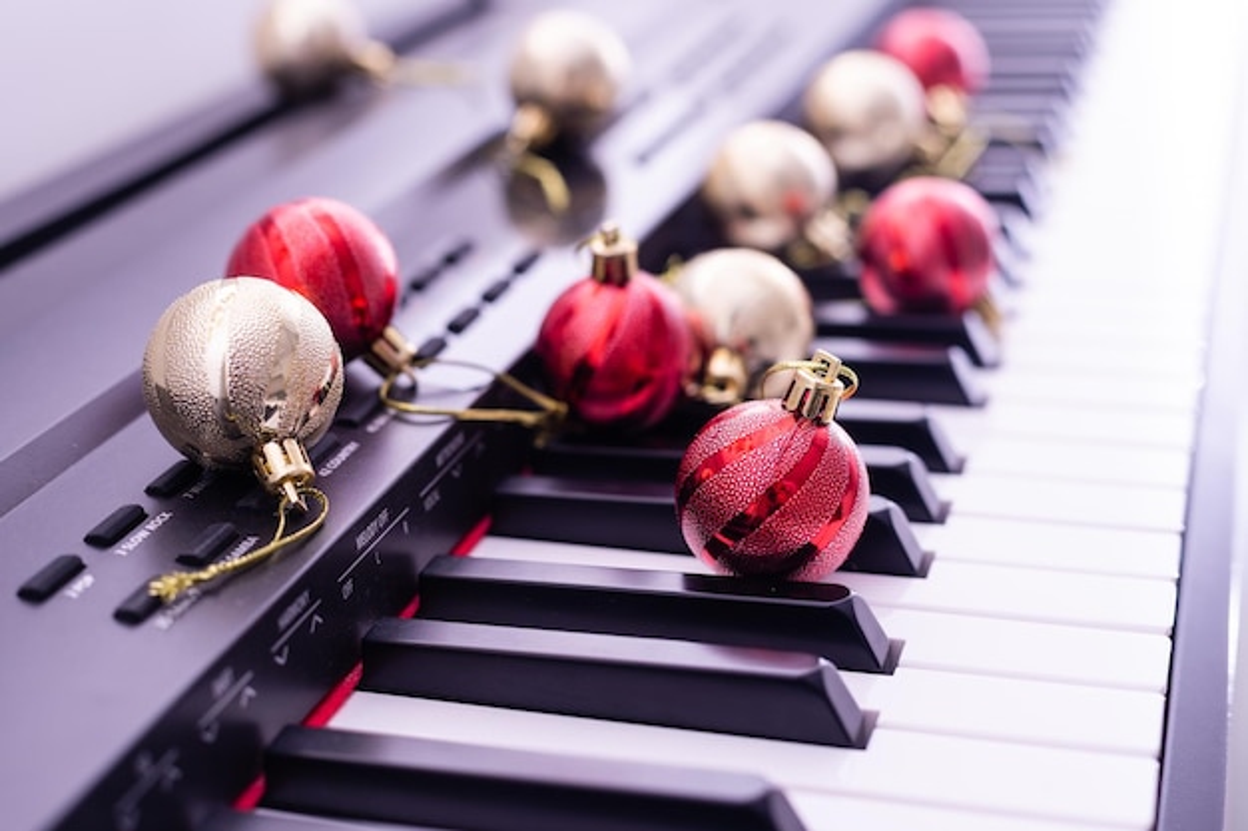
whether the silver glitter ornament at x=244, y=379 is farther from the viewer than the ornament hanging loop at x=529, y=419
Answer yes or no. No
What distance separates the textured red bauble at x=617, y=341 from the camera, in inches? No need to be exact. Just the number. 20
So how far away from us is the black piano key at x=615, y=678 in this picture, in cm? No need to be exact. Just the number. 44
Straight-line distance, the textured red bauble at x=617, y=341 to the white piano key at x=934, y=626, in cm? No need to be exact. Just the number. 9
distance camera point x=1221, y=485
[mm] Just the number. 529
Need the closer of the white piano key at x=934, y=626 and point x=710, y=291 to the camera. white piano key at x=934, y=626
